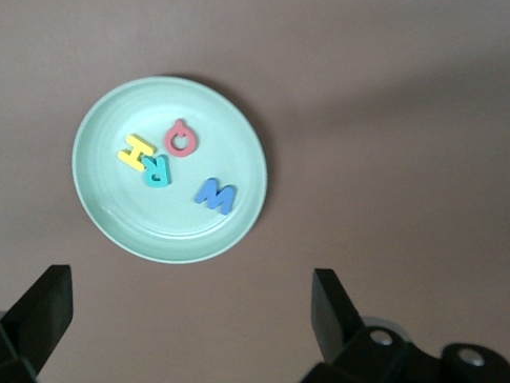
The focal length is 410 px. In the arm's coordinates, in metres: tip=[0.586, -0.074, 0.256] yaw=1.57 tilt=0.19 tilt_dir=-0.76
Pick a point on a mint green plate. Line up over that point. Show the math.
Mint green plate: pixel (221, 125)
Spot straight below the gripper: (242, 140)
Gap right in the picture ≈ -0.021 m
Gap up in the picture ≈ 0.014 m
Picture right, in the arm's axes = (cos(yaw), sin(yaw)) = (cos(1.57), sin(1.57)) = (0.001, 1.000)
Picture up, in the arm's axes = (-sin(yaw), cos(yaw)) = (-1.000, 0.001)
Move = gap right × picture right + gap up × picture up = -0.021 × (0.001, 1.000) + 0.014 × (-1.000, 0.001) = (-0.014, -0.021) m
Target = tip + move = (0.586, -0.074) + (-0.014, -0.021) = (0.572, -0.095) m
Distance to move = √((-0.014)² + (-0.021)²) = 0.025 m
Lined up already (within 0.02 m)? 0.025 ≥ 0.02, so no
